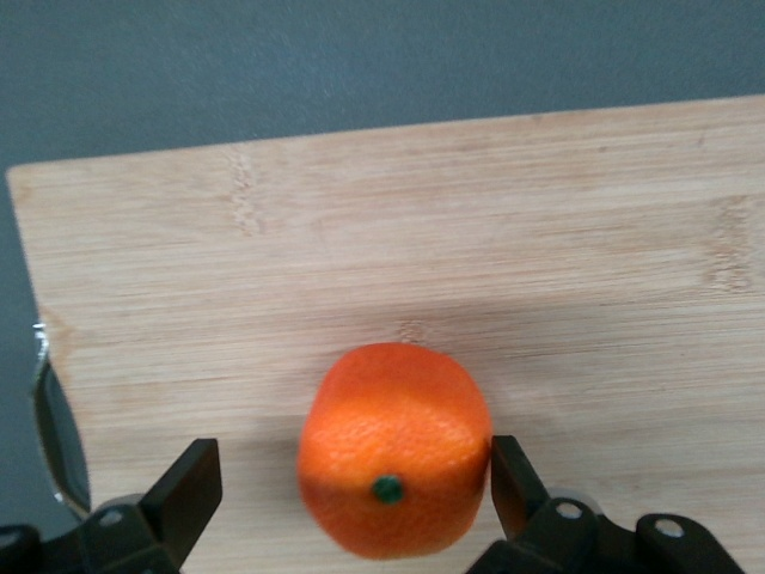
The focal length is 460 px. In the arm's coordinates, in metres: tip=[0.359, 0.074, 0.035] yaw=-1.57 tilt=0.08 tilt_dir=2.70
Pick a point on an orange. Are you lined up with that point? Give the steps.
Orange: at (395, 449)
Going straight down, the gripper lands at: (356, 467)
Offset right in the image ~ 0.014 m
Offset up in the image ~ 0.021 m
Image right, in the arm's axes = (cos(yaw), sin(yaw)) = (cos(-1.57), sin(-1.57)) = (0.001, -1.000)
Image up, in the arm's axes = (-sin(yaw), cos(yaw)) = (1.000, 0.001)
Move = offset right * image right + offset up * image up = 0.014 * (0.001, -1.000) + 0.021 * (1.000, 0.001) = (0.021, -0.014) m
Target = tip + move = (0.359, 0.074) + (0.021, -0.014) = (0.380, 0.060) m
Length of the move = sqrt(0.021**2 + (-0.014)**2) = 0.025 m
Lined up (within 0.02 m)? 0.025 >= 0.02, so no
